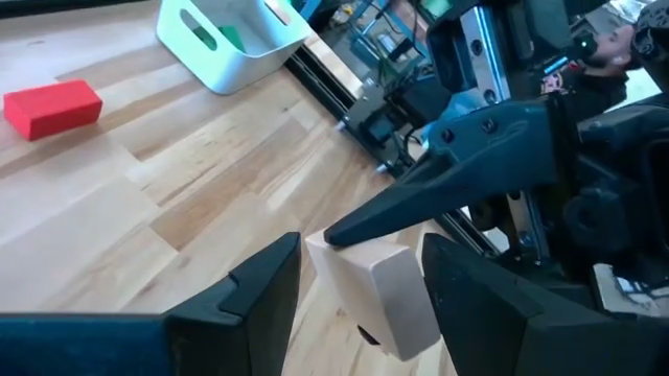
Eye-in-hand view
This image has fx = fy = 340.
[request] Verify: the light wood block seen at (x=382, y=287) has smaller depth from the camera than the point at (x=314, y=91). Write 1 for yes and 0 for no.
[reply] 1
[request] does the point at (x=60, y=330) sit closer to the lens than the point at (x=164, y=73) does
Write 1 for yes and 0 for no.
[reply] 1
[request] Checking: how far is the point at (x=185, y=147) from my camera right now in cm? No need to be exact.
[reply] 38
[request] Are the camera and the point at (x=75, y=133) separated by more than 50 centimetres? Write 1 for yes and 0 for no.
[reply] 0
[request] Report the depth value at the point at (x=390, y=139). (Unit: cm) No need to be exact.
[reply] 63
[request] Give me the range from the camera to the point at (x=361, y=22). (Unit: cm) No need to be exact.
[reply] 265
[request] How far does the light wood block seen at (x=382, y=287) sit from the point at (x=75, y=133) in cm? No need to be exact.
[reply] 35
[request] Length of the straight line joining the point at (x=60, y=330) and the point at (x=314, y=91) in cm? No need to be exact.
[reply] 60
